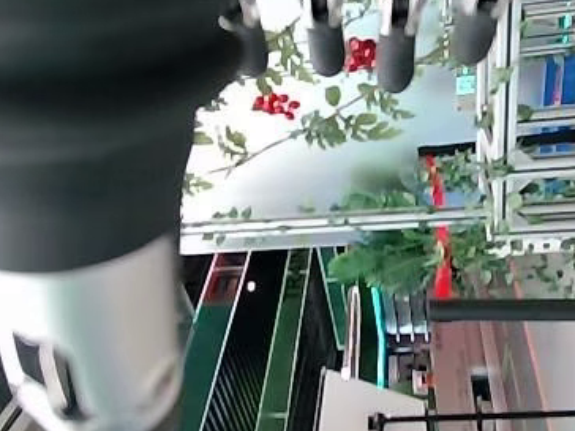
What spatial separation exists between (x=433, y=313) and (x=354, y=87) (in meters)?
0.50

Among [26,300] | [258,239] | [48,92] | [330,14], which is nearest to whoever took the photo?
[48,92]

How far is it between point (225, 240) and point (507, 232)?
0.53m

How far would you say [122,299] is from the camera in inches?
3.99

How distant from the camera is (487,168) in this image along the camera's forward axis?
2.834 ft

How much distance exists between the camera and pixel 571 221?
85.6 centimetres

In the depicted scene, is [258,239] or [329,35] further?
[258,239]

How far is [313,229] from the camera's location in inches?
38.45

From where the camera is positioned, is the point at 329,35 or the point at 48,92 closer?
the point at 48,92

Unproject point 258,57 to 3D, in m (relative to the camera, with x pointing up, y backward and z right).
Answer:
(0.054, -0.170, -0.010)

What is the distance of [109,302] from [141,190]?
0.02 metres

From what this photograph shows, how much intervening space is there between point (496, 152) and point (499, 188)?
0.06 m

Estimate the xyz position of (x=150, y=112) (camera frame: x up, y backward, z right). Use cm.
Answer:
(1.6, -7.8, -2.1)

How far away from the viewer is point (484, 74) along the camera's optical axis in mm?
789

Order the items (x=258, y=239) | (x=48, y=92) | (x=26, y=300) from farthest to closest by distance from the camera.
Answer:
(x=258, y=239) → (x=26, y=300) → (x=48, y=92)

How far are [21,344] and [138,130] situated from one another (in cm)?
5.0

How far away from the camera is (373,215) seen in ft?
3.09

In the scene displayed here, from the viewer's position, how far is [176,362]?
127 millimetres

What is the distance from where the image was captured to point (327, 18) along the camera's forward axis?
157 millimetres

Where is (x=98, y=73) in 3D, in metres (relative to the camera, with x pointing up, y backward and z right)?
(0.019, -0.066, -0.024)

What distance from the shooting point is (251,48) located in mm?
159
